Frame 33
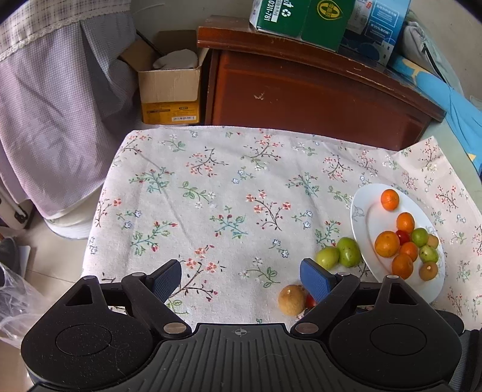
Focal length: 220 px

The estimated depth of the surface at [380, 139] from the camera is three hundred seventy-five millimetres.
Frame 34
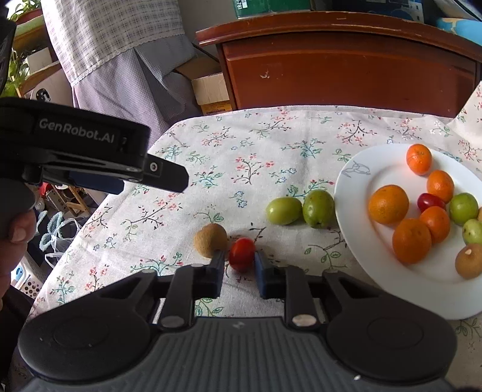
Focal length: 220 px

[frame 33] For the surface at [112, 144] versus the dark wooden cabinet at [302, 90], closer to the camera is the dark wooden cabinet at [302, 90].
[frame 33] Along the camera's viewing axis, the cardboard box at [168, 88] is three hundred eighty-three millimetres out.
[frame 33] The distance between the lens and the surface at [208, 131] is three hundred thirty millimetres.
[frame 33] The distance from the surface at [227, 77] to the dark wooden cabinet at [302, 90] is one hundred eleven millimetres.
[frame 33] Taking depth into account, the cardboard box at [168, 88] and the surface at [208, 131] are one hundred sixty millimetres apart.
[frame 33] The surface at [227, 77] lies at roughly two hundred seventy-two millimetres from the camera.
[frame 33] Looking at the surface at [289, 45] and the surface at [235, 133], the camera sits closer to the surface at [289, 45].
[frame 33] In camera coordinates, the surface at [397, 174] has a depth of three hundred sixty-seven millimetres.
